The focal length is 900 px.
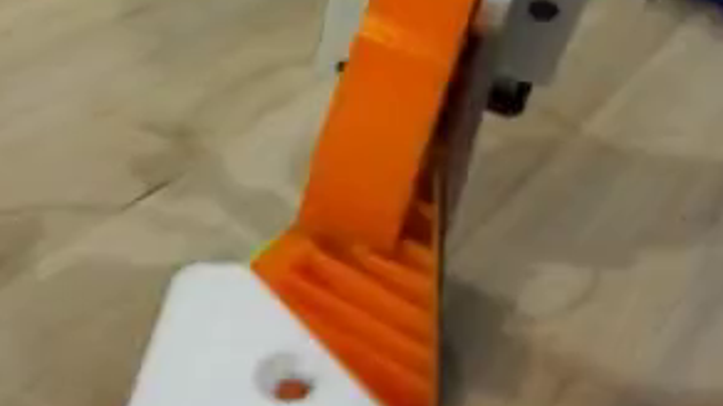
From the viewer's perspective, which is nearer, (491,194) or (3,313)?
(3,313)

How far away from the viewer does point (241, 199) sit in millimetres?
433

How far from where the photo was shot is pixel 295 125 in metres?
0.480

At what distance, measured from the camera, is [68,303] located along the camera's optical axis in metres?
0.379

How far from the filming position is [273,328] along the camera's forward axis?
0.386ft

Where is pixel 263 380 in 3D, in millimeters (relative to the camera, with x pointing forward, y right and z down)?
(112, -12, 21)

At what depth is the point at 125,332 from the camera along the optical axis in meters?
0.368

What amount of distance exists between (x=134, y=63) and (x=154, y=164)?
96 millimetres

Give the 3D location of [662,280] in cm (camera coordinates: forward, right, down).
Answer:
(40.0, 13.6, 3.5)

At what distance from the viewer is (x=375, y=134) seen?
13.6cm

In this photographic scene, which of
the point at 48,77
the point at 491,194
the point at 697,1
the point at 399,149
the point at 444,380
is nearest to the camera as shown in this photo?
the point at 399,149

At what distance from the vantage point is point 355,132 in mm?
137

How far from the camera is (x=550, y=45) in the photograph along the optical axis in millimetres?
234

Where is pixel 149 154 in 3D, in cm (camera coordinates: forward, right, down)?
(45.4, -10.3, -2.4)

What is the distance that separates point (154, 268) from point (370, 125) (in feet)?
0.908

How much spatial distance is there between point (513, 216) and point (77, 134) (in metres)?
0.221

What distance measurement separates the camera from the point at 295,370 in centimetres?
11.2

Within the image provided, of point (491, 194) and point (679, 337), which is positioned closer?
point (679, 337)

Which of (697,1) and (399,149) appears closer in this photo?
(399,149)

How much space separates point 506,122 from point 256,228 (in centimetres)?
15.7

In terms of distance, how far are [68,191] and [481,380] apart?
0.211 metres

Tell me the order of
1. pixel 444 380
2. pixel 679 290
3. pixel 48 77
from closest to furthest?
pixel 444 380
pixel 679 290
pixel 48 77

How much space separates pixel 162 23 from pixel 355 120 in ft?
1.446
